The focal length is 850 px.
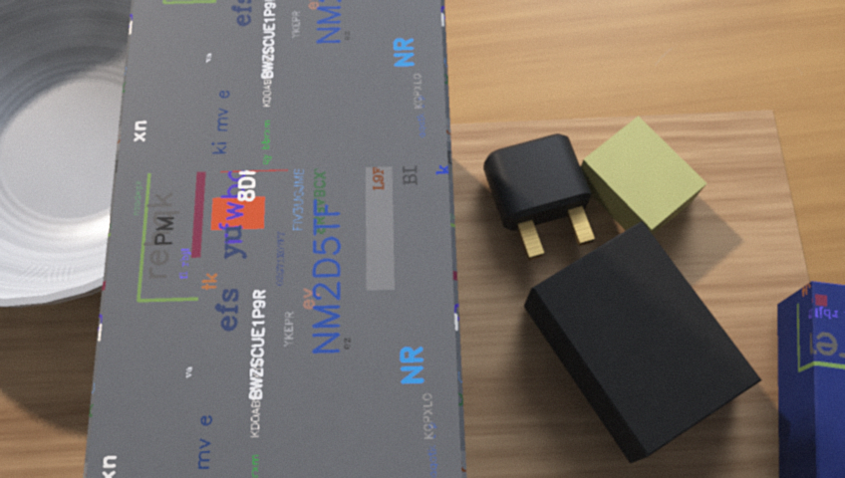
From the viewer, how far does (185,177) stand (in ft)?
0.482

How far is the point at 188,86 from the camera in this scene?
0.153 m

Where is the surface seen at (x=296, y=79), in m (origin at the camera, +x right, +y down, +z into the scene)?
(-0.023, -0.029, 0.153)

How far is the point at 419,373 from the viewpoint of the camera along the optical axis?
0.444 ft

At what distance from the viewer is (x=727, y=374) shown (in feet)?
1.028

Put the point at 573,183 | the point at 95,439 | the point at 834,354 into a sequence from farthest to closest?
the point at 573,183, the point at 834,354, the point at 95,439

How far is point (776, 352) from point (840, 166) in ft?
0.303

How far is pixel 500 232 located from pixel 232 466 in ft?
0.798

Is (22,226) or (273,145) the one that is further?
(22,226)

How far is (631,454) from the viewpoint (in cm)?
32.1

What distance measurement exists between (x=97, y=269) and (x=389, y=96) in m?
0.228

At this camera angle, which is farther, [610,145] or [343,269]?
[610,145]

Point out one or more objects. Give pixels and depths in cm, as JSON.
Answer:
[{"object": "block", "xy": [640, 177], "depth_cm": 34.9}, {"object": "box", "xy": [639, 342], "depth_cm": 31.7}]

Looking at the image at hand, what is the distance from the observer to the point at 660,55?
39.3 centimetres

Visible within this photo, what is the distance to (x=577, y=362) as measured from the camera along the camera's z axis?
12.66 inches

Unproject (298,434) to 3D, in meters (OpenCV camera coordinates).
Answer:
(-0.019, 0.031, 0.132)

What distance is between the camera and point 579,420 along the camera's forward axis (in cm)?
33.5
